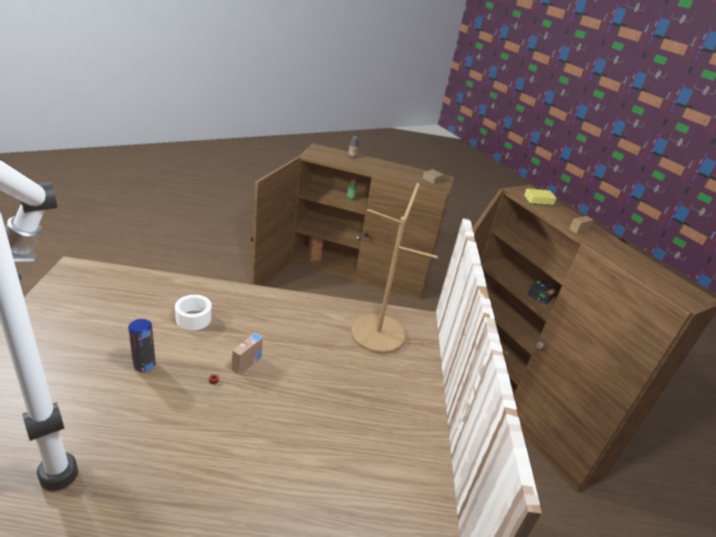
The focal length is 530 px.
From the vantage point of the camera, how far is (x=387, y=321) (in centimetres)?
157.4

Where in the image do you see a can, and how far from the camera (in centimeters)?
(141, 345), 124.8 centimeters

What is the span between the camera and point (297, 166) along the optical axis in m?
2.898

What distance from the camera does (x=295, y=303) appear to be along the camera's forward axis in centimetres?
160.4

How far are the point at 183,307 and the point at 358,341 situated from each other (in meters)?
0.499

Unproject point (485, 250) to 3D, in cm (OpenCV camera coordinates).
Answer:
(58.2, -8.4, 242.3)

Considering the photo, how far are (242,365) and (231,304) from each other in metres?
0.277

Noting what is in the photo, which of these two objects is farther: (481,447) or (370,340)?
(370,340)

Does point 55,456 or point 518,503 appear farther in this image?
point 55,456

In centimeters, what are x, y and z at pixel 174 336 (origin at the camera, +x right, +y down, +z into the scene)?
(-48.9, 18.1, 141.9)

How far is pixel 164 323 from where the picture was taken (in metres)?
1.453

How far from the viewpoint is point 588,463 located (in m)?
2.117

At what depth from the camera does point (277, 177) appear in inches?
107.76

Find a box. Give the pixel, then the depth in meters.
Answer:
[247,353], 1.327 meters

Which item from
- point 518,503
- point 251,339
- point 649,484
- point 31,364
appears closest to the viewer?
point 518,503

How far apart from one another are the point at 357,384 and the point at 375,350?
0.133 m

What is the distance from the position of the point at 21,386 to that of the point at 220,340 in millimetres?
565

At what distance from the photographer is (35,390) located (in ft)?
2.985

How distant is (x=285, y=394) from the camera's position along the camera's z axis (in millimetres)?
1308
